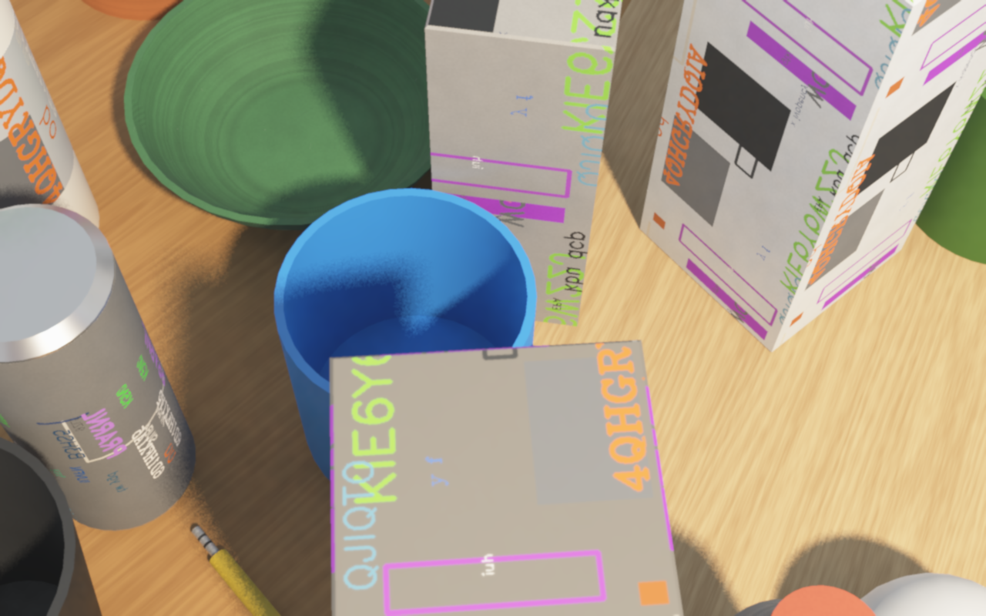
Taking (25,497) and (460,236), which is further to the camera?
(460,236)

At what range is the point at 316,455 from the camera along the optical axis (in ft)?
1.527

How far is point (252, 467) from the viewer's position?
1.561 ft

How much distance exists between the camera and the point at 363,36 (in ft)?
1.852

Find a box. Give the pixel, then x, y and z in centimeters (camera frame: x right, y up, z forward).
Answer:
(524,125), at (1.0, 5.8, 40.5)

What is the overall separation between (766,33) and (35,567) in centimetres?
30.0

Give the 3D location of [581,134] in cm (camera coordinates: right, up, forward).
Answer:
(2.8, 5.5, 40.5)

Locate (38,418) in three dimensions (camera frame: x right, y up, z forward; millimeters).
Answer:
(-135, -33, 380)

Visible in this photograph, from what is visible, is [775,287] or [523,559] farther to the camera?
[775,287]

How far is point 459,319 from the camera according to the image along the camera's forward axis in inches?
19.67

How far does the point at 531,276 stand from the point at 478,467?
6.45 inches

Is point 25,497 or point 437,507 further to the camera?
point 25,497

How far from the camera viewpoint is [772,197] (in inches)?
17.39

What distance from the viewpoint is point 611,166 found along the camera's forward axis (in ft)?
1.799

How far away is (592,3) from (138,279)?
23.5 cm

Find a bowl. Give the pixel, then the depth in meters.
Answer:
[282,105], 0.560 meters

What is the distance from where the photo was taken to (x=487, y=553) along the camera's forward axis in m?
0.253

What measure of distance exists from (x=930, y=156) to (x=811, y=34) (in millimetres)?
104

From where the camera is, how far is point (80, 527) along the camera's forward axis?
46.3 centimetres
